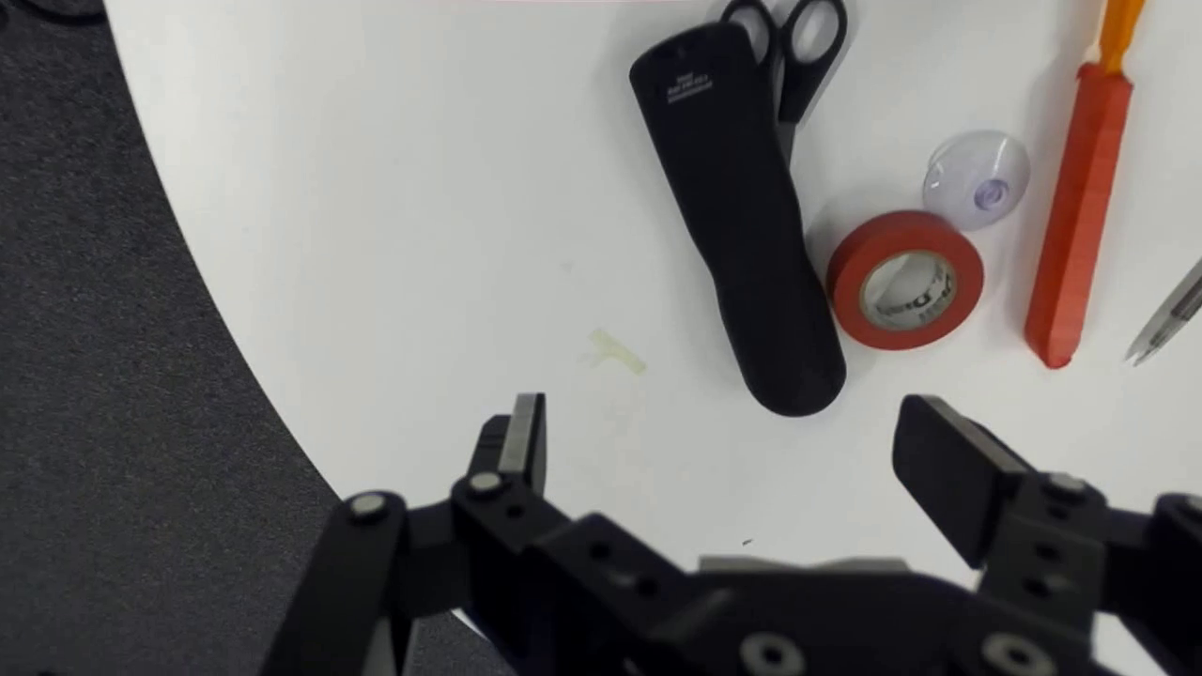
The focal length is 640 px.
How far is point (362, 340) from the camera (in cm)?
36.0
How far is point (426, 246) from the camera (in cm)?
32.8
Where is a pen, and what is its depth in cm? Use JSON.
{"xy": [1170, 315], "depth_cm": 31.3}
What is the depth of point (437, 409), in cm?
38.0
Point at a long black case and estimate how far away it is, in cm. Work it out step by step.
Position in the image: (742, 216)
Endpoints: (694, 243), (797, 204)
Size in pixels = sqrt((797 - 694)^2 + (243 - 204)^2) = 110 px
Actual size: about 4.7 cm
Depth = focal length * actual size / size in pixels = 640 * 4.7 / 110 = 27.3 cm
